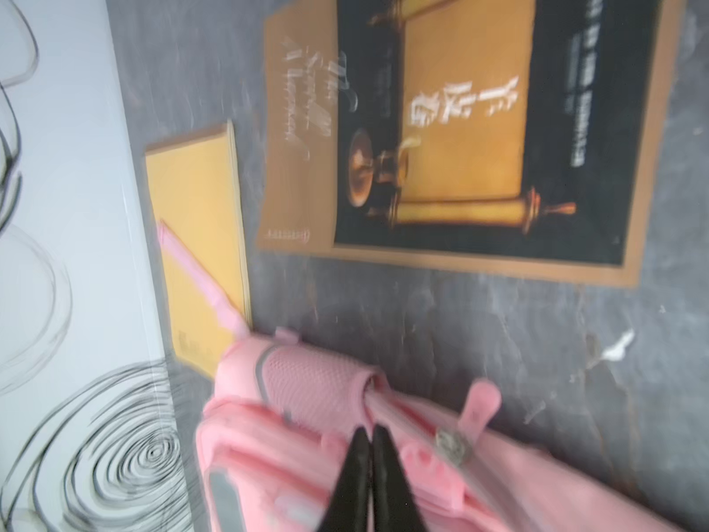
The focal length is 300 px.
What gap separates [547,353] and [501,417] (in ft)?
0.145

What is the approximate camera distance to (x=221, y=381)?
0.775 feet

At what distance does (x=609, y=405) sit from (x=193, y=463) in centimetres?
50.4

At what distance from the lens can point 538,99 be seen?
0.118 m

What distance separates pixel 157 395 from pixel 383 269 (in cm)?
51.0

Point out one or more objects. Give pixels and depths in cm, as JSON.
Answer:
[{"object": "brown scroll-cover book", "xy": [477, 138], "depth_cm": 13.2}]

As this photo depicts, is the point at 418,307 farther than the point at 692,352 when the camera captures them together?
Yes

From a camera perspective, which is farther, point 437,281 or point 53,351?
point 53,351

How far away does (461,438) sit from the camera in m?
0.137

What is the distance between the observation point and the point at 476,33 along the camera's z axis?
12.6cm

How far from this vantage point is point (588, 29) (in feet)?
0.352

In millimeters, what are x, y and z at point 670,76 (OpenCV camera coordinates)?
(113, -63, 101)

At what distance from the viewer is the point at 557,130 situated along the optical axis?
11.6 centimetres

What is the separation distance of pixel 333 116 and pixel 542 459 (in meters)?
0.199

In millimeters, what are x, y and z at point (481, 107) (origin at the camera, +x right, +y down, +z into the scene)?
(57, -65, 129)

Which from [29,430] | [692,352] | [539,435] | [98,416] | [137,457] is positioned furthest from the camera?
[137,457]

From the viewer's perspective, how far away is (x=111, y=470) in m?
0.473

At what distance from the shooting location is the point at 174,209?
33.1 cm
